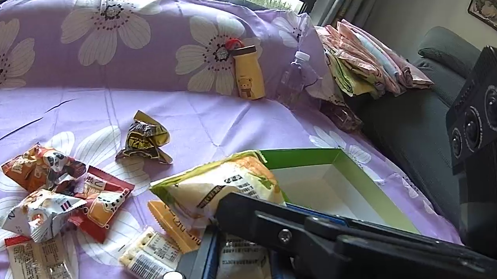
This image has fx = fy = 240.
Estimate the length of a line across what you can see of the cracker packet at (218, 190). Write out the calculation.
Actual span ≈ 5.8 cm
Edges: (167, 206), (273, 174)
Apparent span = √((273 - 167)² + (206 - 174)²) = 111 px
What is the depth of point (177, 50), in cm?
49.7
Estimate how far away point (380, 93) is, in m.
0.800
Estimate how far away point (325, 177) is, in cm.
41.2
